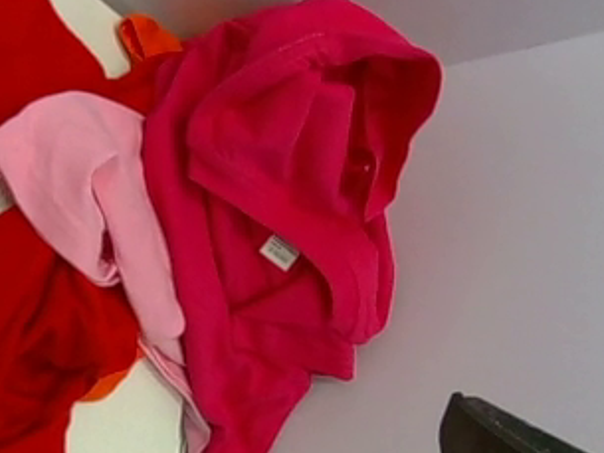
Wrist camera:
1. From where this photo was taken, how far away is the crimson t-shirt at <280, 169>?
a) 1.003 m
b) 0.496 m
b
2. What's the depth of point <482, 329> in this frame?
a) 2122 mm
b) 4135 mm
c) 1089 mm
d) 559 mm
d
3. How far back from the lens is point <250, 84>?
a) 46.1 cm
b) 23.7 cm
a
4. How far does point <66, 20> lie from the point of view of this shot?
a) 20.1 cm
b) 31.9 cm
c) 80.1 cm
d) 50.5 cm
d
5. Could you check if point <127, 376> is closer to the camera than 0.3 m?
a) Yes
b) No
b
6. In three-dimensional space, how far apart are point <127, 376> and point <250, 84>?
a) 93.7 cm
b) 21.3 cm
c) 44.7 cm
b
